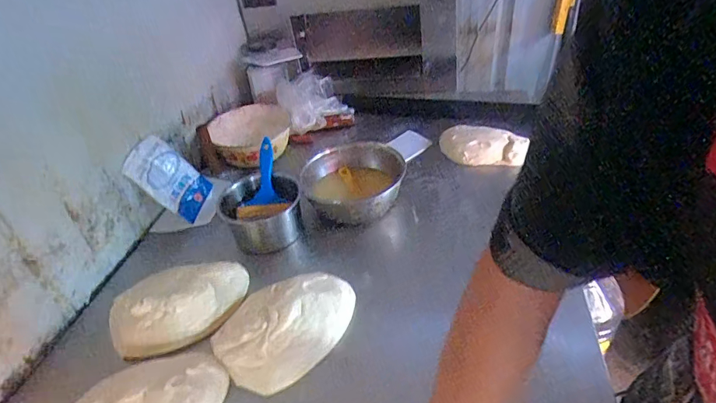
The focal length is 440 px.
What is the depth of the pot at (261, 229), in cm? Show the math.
Opposite edges: (217, 214), (301, 214)
Actual size ≈ 15.7 cm
Apparent size = 301 − 217 = 84 px
Distance = focal length × actual size ÷ apparent size = 440 × 15.7 ÷ 84 = 82.2 cm
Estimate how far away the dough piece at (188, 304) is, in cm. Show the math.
Opposite edges: (109, 334), (249, 278)
Actual size ≈ 23.6 cm
Apparent size = √((249 − 109)² + (334 − 278)²) = 151 px
Distance = focal length × actual size ÷ apparent size = 440 × 23.6 ÷ 151 = 68.8 cm
